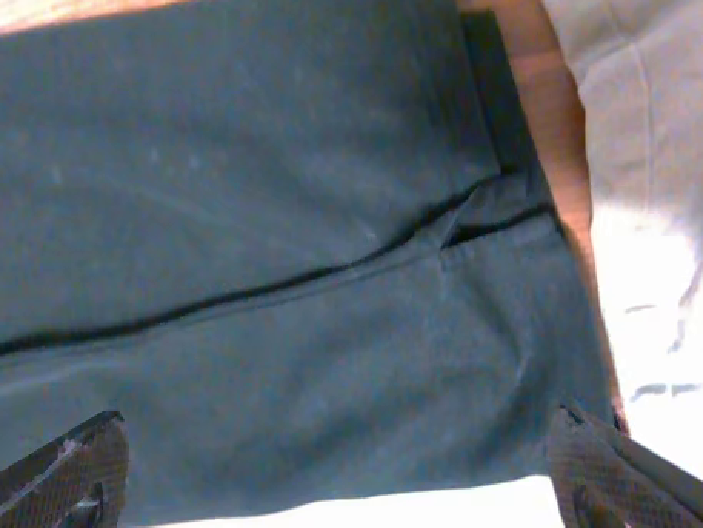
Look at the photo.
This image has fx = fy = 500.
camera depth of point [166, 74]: 24.1 cm
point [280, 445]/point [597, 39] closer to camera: point [597, 39]
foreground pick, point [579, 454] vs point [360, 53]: point [579, 454]
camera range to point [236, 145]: 23.4 cm
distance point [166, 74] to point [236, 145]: 5.2 cm
